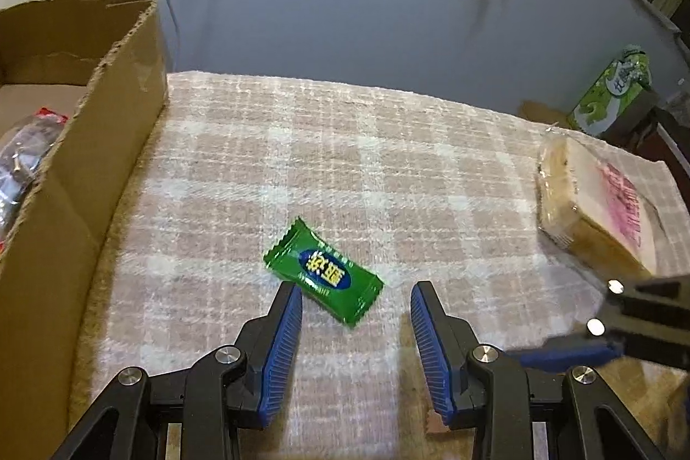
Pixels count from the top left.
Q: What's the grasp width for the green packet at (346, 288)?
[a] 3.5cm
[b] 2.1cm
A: b
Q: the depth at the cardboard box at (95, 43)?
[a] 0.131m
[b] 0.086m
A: a
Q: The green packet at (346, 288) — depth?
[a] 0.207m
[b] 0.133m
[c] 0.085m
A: b
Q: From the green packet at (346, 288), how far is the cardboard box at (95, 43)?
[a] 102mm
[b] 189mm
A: b
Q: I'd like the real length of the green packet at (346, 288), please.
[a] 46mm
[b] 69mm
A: a
